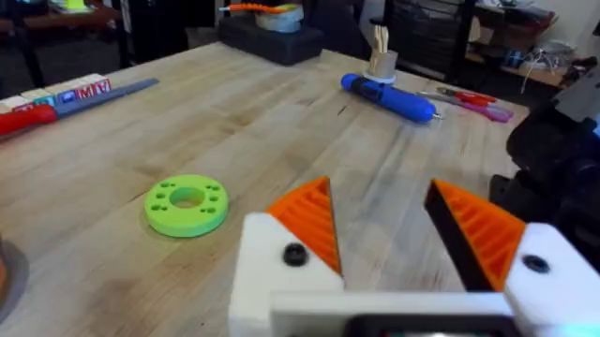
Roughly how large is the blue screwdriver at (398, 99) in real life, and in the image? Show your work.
Real size ≈ 20.7 cm
Edge pixels: (345, 75), (435, 117)
Size in pixels = √((435 − 345)² + (117 − 75)²) = 99 px
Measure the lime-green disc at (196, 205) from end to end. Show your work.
Real size ≈ 8.6 cm
Edge pixels: (144, 205), (227, 205)
Size in pixels = 227 − 144 = 83 px
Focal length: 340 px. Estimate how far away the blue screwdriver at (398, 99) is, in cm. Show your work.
Depth = focal length × real size ÷ size in pixels = 340 × 20.7 ÷ 99 = 71.1 cm
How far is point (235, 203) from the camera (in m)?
0.41
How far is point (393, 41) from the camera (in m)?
1.83
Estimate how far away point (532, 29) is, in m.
1.61
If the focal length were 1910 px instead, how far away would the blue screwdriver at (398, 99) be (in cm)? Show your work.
Depth = focal length × real size ÷ size in pixels = 1910 × 20.7 ÷ 99 = 399.4 cm
